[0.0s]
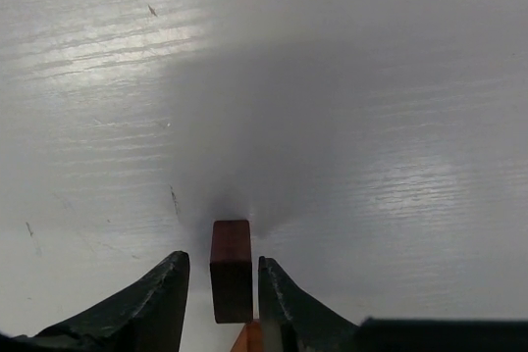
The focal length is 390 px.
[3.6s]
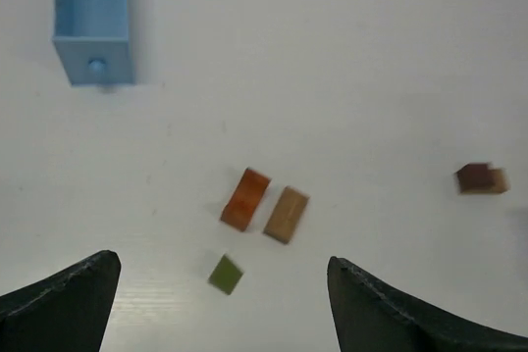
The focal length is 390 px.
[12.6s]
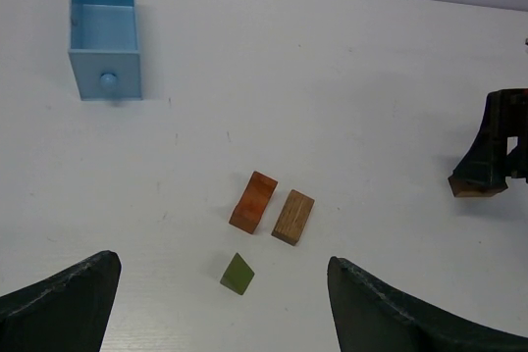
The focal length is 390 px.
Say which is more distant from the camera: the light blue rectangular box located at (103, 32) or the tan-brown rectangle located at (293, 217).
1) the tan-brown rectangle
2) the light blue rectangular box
2) the light blue rectangular box
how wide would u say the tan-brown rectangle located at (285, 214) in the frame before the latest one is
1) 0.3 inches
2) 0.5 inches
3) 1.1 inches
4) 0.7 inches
3) 1.1 inches
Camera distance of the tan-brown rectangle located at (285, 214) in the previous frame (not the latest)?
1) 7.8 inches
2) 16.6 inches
2) 16.6 inches
